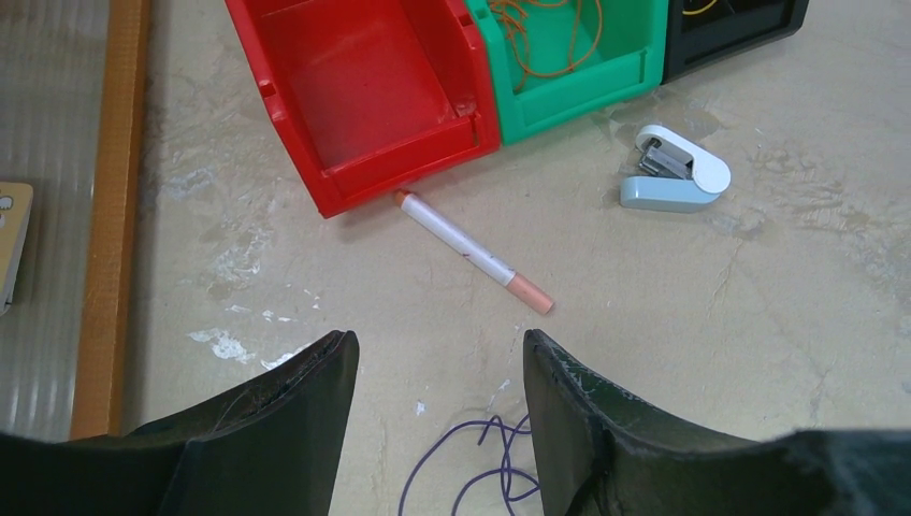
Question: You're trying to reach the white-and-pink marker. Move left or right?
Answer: right

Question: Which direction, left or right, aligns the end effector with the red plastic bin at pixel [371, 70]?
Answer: left

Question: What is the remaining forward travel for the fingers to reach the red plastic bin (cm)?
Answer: 24cm

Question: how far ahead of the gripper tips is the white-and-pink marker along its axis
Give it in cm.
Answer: 11cm

